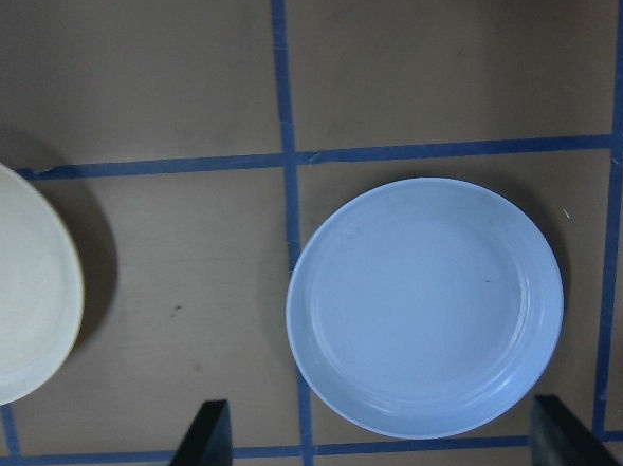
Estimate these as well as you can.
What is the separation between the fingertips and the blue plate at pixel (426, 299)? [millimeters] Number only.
194

